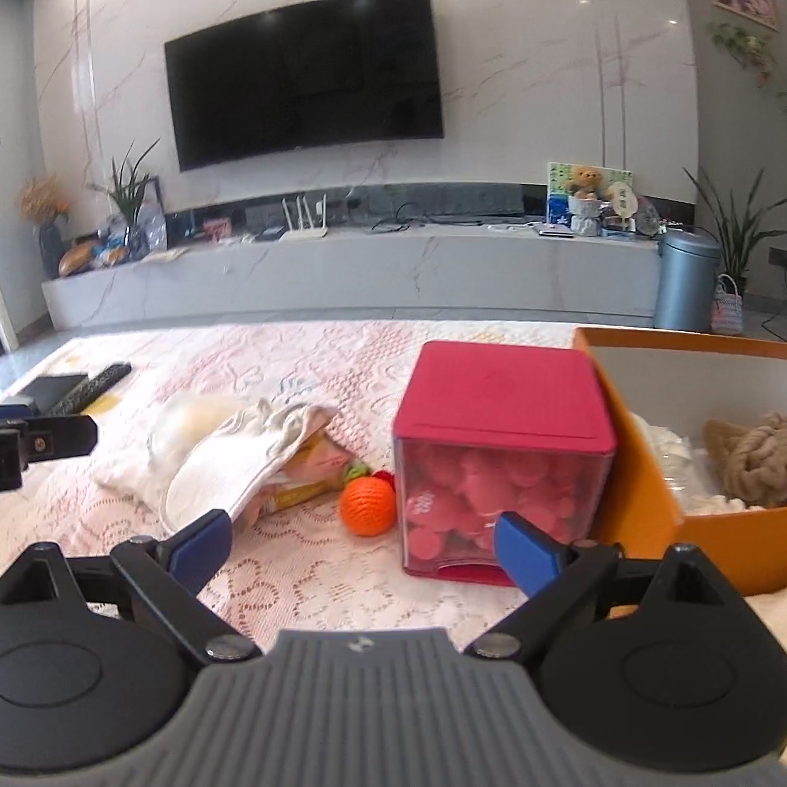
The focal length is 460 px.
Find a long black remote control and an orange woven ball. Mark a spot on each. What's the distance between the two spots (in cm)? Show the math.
Long black remote control: pixel (87, 391), depth: about 54.4 cm
Orange woven ball: pixel (366, 503), depth: about 30.5 cm
Offset in the image plane: about 39.5 cm
Depth offset = 54.4 - 30.5 = 23.9 cm
Distance = sqrt(offset in the image plane^2 + depth offset^2) = sqrt(39.5^2 + 23.9^2) = 46.2 cm
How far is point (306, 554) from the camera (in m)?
0.308
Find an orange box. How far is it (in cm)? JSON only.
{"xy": [679, 381], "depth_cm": 32.4}
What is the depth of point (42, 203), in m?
1.775
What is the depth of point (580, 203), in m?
1.529
